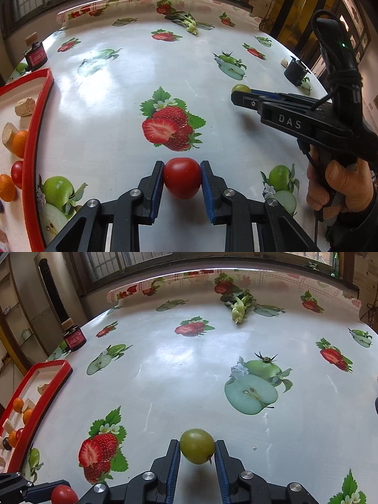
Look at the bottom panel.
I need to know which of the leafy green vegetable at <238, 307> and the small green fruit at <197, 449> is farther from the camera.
Farther: the leafy green vegetable
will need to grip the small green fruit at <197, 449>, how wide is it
Around 2.6 centimetres, I'd say.
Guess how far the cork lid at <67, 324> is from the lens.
About 29.2 centimetres.
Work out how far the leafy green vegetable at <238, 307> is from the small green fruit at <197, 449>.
Roughly 28.4 centimetres in a straight line.
